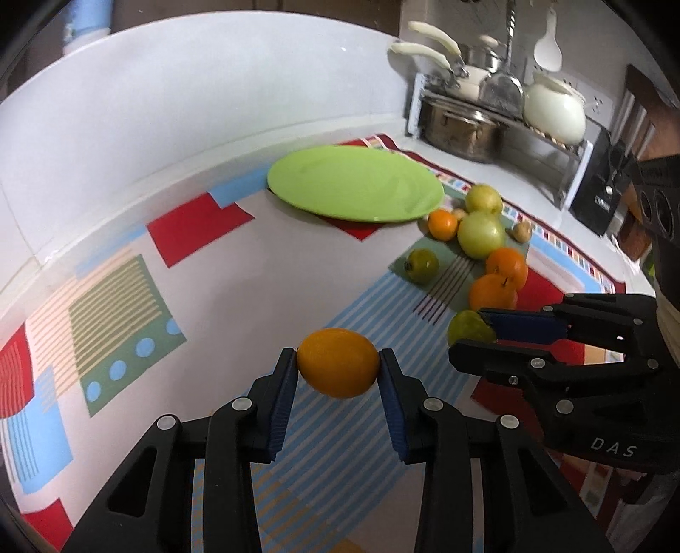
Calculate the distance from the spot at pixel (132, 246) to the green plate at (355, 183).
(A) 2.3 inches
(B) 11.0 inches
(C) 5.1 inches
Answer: B
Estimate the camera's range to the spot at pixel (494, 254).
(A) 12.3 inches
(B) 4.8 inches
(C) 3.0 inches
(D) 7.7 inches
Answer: D
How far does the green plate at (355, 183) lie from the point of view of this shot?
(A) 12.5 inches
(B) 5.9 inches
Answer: A
